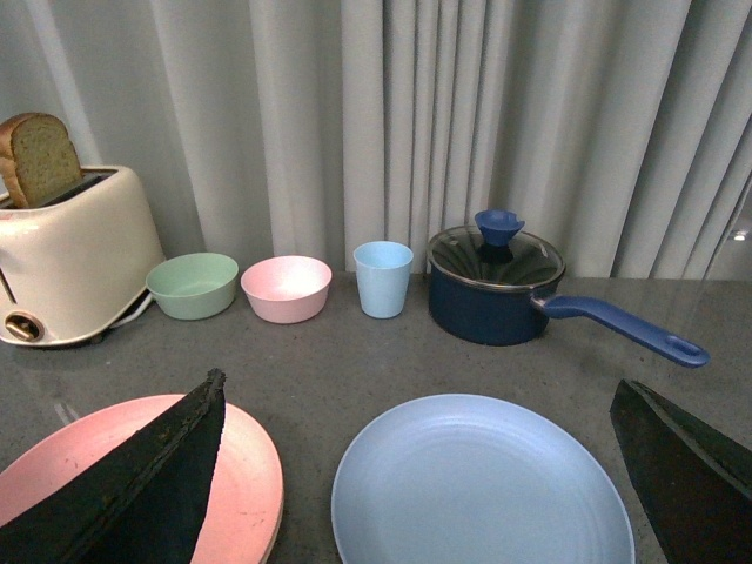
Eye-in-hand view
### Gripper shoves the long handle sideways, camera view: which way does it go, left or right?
right

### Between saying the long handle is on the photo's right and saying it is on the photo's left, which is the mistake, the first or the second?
the second

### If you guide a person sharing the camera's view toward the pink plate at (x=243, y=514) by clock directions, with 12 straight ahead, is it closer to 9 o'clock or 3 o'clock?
9 o'clock

